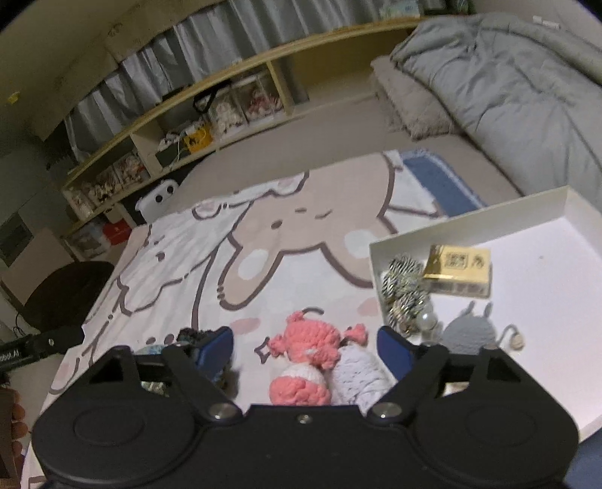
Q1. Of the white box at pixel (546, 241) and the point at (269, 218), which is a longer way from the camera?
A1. the point at (269, 218)

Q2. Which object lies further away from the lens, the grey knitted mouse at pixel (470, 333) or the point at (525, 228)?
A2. the point at (525, 228)

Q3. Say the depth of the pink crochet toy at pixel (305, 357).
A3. 248mm

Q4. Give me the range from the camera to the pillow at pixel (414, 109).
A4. 614mm

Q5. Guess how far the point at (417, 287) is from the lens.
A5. 266mm

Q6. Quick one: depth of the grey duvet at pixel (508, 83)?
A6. 387mm

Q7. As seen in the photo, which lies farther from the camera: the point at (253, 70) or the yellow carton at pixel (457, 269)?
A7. the point at (253, 70)

